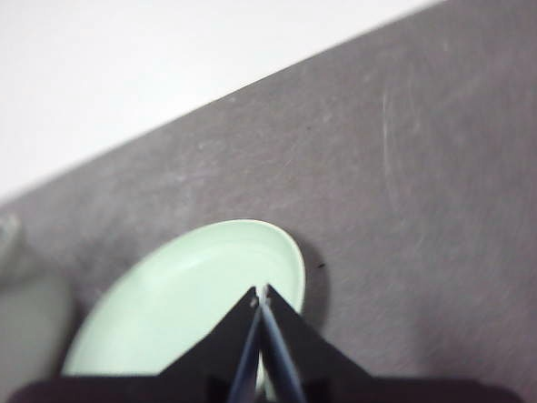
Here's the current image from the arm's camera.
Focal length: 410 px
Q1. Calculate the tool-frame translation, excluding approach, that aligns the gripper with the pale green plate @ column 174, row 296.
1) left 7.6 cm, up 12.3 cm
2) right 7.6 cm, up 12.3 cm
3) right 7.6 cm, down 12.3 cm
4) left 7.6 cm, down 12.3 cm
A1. 4) left 7.6 cm, down 12.3 cm

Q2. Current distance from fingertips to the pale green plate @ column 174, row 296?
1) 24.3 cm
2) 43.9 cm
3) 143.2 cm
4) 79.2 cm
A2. 1) 24.3 cm

